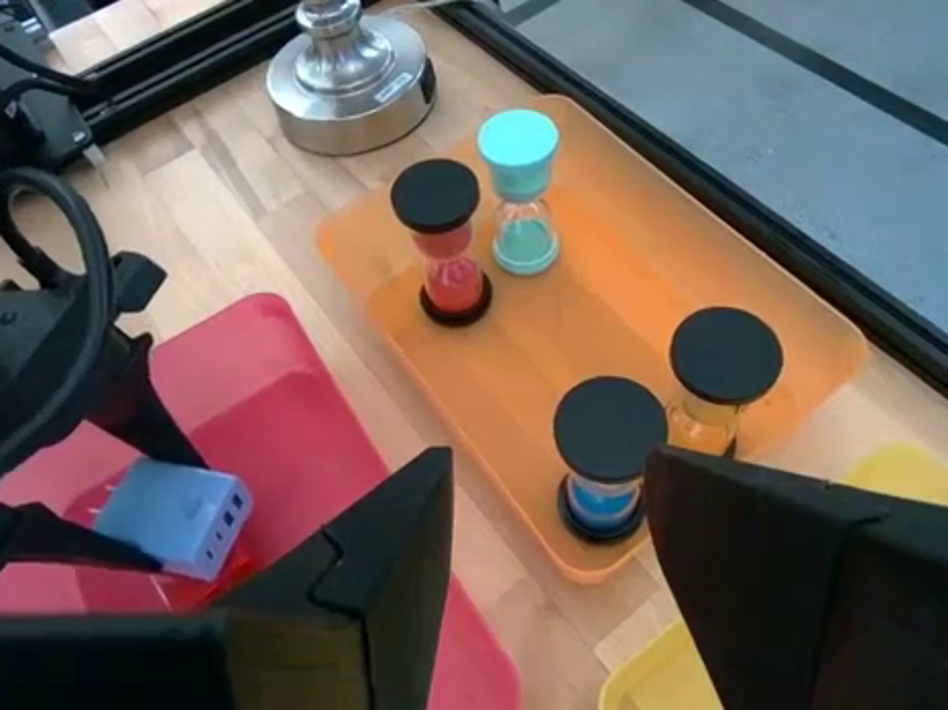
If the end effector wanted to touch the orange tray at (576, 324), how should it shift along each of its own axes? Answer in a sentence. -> The fingertips will meet the orange tray at (576, 324) after a gripper-frame move of 39 millimeters right, 66 millimeters down and 302 millimeters forward.
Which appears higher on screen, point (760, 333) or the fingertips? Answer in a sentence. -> In the image, point (760, 333) appears higher than the fingertips.
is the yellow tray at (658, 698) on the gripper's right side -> Yep.
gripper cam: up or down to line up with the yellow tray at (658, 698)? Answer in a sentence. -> As shown by the wrist cam, the gripper reaches the yellow tray at (658, 698) in aim by moving down.
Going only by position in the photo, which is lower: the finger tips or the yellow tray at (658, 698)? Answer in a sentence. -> In the photo, the yellow tray at (658, 698) appears lower than the finger tips.
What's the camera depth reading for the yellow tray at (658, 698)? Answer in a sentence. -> Seen from the camera, the yellow tray at (658, 698) lies at a depth of 308 millimeters.
